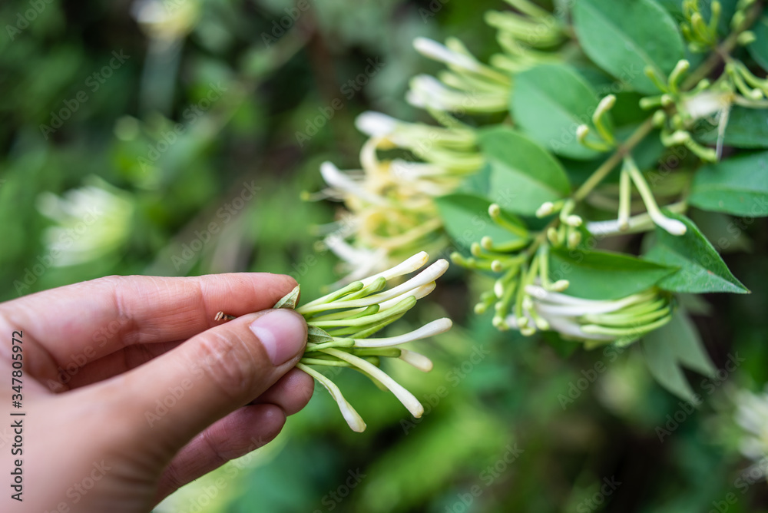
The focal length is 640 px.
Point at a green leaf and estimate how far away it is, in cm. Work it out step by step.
Location: (604, 273)
Endpoints: (549, 269), (670, 273)
Size in the image = sqrt((670 - 549)^2 + (273 - 269)^2) = 121 px
Actual size: about 3.4 cm
Distance from the camera = focal length * actual size / size in the image = 640 * 3.4 / 121 = 18.0 cm
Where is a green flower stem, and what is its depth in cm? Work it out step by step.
Location: (383, 379)
Endpoints: (323, 349), (423, 410)
Size in the image = sqrt((423 - 323)^2 + (410 - 349)^2) = 117 px
Actual size: about 3.0 cm
Distance from the camera = focal length * actual size / size in the image = 640 * 3.0 / 117 = 16.4 cm
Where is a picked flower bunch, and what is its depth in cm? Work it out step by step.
Location: (359, 323)
Endpoints: (309, 374), (447, 266)
Size in the image = sqrt((447 - 309)^2 + (374 - 266)^2) = 175 px
Actual size: about 4.6 cm
Distance from the camera = focal length * actual size / size in the image = 640 * 4.6 / 175 = 16.8 cm
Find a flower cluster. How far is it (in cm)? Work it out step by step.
Location: (550, 297)
Endpoints: (453, 253), (658, 327)
Size in the image = sqrt((658 - 453)^2 + (327 - 253)^2) = 218 px
Actual size: about 6.1 cm
Distance from the camera = focal length * actual size / size in the image = 640 * 6.1 / 218 = 17.9 cm
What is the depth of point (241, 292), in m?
0.18
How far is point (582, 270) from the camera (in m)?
0.18
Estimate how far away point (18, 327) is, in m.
0.17
